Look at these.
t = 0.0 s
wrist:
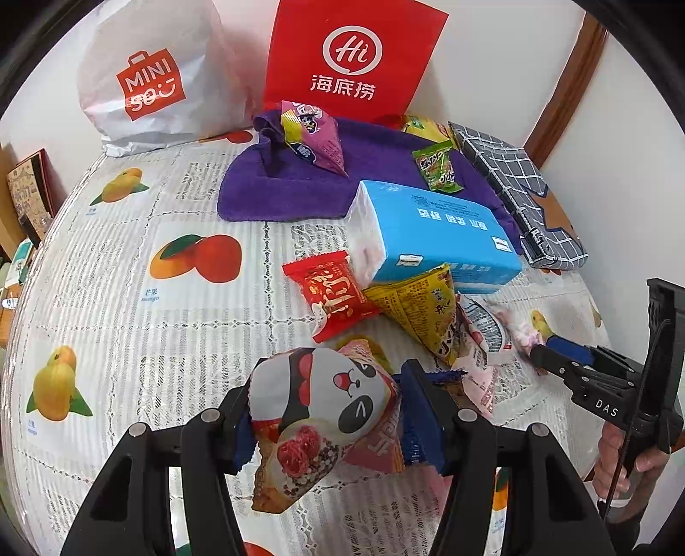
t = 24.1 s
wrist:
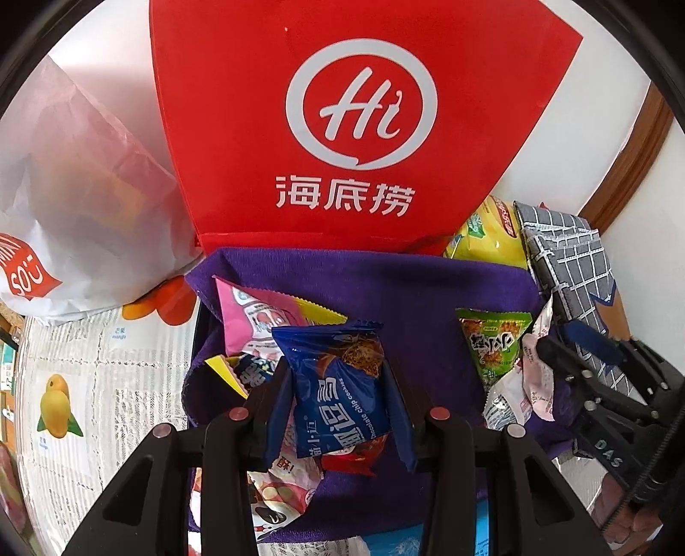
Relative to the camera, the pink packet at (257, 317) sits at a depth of 136 mm.
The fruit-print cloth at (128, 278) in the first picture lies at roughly 170 mm from the camera.
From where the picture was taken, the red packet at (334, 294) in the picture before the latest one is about 181 mm away.
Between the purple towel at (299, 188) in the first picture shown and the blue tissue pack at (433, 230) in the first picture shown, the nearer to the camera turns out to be the blue tissue pack.
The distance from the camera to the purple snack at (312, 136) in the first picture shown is 257 mm.
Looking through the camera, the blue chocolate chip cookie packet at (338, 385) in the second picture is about 102 mm away.
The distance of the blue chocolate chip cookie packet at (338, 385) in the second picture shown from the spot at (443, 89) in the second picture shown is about 159 mm.
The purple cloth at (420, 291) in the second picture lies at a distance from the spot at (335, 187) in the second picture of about 129 mm.
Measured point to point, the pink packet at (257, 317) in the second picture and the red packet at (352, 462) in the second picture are 104 mm apart.
